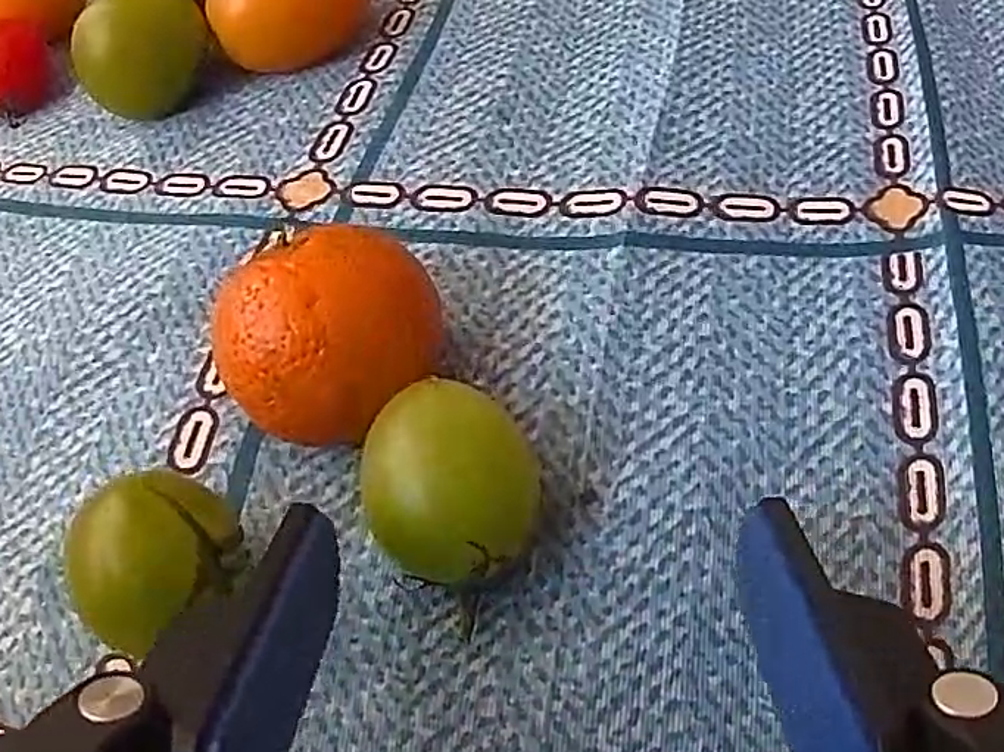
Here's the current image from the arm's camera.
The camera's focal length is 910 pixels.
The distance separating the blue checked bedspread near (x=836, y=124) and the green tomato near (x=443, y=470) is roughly 12.7cm.
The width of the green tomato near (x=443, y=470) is 2.9cm.
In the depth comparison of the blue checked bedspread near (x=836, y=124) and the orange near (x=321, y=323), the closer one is the orange.
